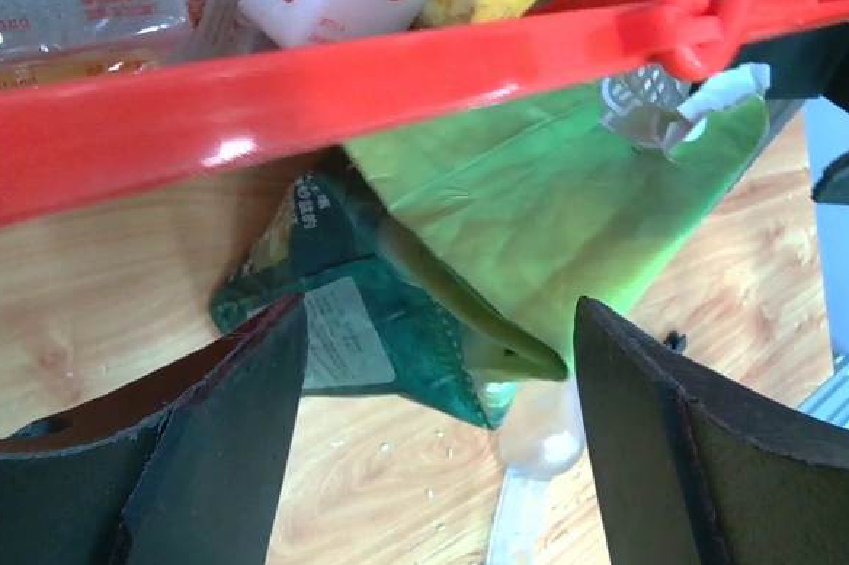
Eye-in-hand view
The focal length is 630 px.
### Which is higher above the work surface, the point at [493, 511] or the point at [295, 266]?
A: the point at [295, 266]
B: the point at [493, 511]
A

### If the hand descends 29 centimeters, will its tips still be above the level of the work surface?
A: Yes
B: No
B

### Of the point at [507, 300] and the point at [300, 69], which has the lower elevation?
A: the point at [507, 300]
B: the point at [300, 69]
A

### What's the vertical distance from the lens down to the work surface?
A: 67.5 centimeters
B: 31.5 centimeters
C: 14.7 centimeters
B

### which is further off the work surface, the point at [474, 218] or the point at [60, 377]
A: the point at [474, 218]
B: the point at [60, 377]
A

